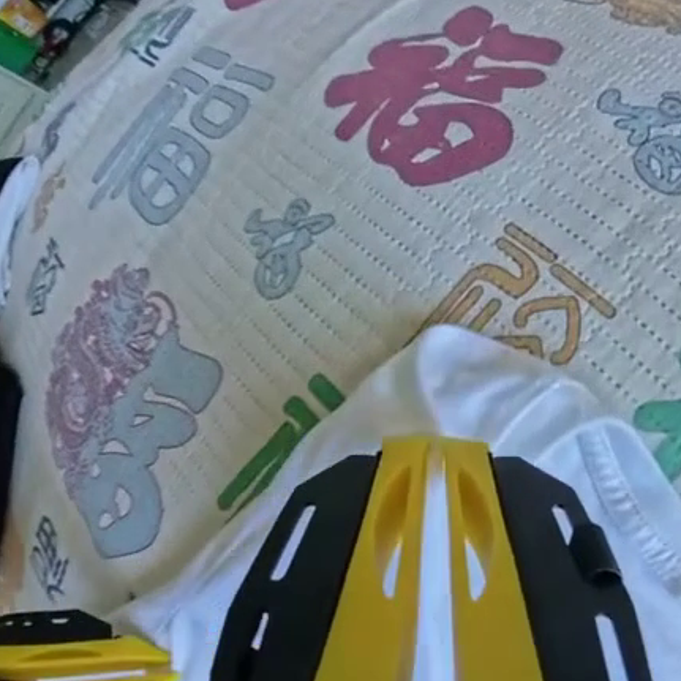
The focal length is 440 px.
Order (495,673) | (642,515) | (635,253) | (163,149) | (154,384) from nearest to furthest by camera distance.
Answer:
(495,673), (642,515), (635,253), (154,384), (163,149)

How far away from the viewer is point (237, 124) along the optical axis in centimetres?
30.6

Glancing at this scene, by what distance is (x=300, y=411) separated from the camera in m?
0.228

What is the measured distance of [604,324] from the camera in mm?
169

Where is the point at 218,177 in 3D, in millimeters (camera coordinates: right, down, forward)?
(-84, -112, 299)

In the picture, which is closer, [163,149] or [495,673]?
[495,673]

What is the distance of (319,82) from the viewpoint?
0.282 meters

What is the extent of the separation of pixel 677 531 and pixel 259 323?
23.3 cm

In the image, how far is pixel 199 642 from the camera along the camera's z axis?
221mm

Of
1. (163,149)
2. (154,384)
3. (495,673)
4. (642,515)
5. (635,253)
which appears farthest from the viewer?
(163,149)

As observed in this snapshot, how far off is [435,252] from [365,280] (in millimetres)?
38

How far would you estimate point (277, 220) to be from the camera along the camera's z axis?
0.265m

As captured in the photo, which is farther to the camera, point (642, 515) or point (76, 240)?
point (76, 240)

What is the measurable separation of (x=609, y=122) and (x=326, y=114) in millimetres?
164

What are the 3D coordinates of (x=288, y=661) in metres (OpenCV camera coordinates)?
(-0.011, 0.049, 0.058)

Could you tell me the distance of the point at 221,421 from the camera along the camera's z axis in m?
0.250

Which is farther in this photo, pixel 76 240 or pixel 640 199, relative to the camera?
pixel 76 240

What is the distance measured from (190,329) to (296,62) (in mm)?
200

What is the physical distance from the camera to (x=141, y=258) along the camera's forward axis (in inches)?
12.44

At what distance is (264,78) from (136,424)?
0.837 feet

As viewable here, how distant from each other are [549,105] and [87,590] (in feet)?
1.459

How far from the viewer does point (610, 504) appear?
0.481 ft

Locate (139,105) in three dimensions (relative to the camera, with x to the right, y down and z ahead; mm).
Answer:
(-188, -220, 374)
